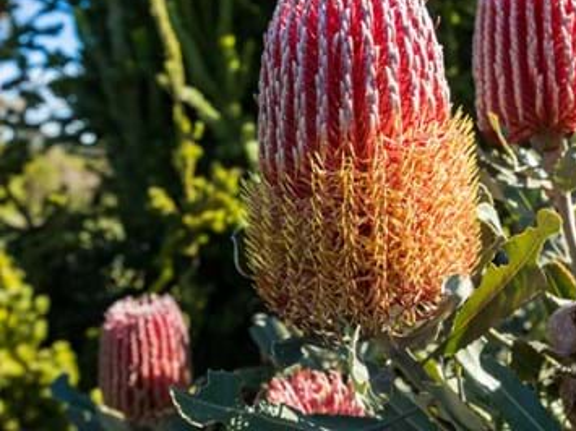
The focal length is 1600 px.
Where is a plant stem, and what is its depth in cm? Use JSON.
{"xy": [565, 213], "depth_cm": 66.9}
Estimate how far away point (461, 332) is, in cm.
59.5
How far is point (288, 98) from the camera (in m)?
0.556
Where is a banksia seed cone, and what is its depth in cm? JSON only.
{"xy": [357, 157], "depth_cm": 55.2}
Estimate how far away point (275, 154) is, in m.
0.566
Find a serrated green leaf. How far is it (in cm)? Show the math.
Location: (503, 284)
Endpoints: (450, 354), (558, 216)
Apparent size = sqrt((558 - 450)^2 + (354 - 216)^2) = 175 px
Real size: about 6.4 cm
Depth = focal length * real size / apparent size = 1600 * 6.4 / 175 = 58.5 cm
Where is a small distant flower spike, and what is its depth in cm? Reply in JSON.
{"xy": [539, 42], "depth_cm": 63.9}
